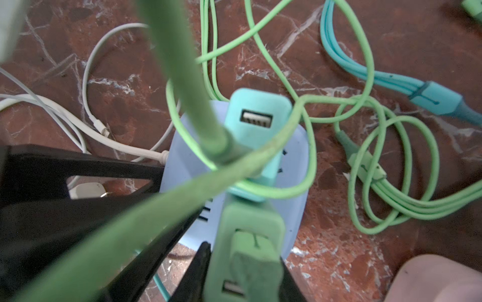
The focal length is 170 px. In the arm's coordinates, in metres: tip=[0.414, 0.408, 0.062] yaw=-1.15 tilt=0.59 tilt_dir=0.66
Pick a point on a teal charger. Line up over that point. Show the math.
Teal charger: pixel (258, 110)
Spot straight below the gripper: (232, 249)
Error right in the picture ≈ 0.016 m
Error up in the picture ≈ 0.062 m
Picture right, in the arm's axes = (cos(yaw), sin(yaw)) = (cos(-1.15), sin(-1.15)) = (0.408, -0.913)
Picture up, in the arm's axes = (-sin(yaw), cos(yaw)) = (0.913, 0.408)
Move = error right × picture right + error up × picture up = 0.016 × (0.408, -0.913) + 0.062 × (0.913, 0.408) = (0.063, 0.011) m
Target = tip + move = (0.414, 0.408) + (0.063, 0.011) = (0.477, 0.419) m
Length of the move = √(0.063² + 0.011²) = 0.064 m
Already lined up (within 0.02 m)? 0.064 ≥ 0.02, so no
